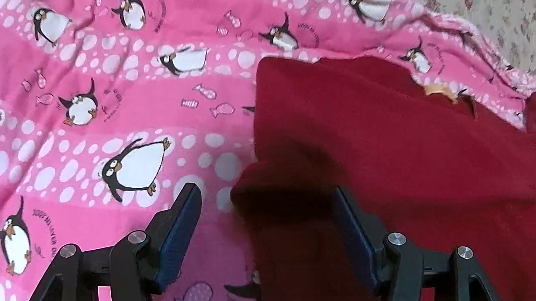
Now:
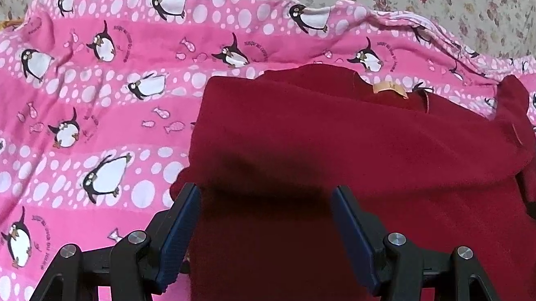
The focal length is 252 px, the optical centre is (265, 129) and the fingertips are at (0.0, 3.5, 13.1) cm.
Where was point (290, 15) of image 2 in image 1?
[348, 1]
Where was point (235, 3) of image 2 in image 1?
out of view
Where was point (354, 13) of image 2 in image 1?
[412, 9]
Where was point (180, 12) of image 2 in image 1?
out of view
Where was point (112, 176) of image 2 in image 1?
[144, 166]
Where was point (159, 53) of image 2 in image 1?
[198, 26]
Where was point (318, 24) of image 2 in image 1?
[377, 15]
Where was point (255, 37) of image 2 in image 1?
[309, 19]
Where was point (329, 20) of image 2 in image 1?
[388, 13]
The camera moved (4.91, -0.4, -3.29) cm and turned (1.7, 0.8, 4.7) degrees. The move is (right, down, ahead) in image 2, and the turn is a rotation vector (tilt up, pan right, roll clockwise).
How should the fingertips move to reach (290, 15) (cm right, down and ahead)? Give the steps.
Match in image 1: (348, 1)
Lens distortion: too large to triangulate
Estimated depth: about 29.1 cm
Right of the camera: about 3.1 cm
Down from the camera: about -14.3 cm
From the fingertips = (right, down, depth) - fingertips = (3.1, -14.3, 29.1) - (0.0, 3.5, 13.1) = (3.1, -17.8, 16.0) cm
Would closing now pinch that exact spot? no
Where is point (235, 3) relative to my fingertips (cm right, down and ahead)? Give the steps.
Match in image 1: out of view, so can't triangulate
Estimated depth: about 28.2 cm
Right of the camera: about -3.7 cm
Down from the camera: about -15.6 cm
From the fingertips = (right, down, depth) - fingertips = (-3.7, -15.6, 28.2) - (0.0, 3.5, 13.1) = (-3.7, -19.1, 15.1) cm
Would closing now pinch that exact spot? no
